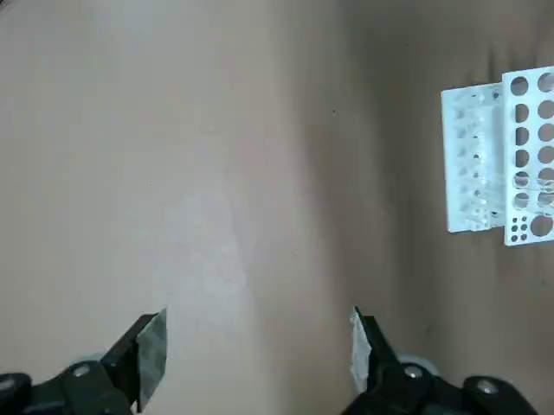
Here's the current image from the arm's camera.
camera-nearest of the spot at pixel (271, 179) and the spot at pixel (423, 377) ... spot at pixel (423, 377)
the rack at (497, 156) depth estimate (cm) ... 48.7
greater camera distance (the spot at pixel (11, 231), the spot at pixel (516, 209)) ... spot at pixel (11, 231)
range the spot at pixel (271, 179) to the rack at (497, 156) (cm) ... 33.4
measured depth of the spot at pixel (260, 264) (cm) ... 54.3
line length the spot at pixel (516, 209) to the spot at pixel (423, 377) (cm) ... 44.4
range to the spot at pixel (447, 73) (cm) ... 49.8
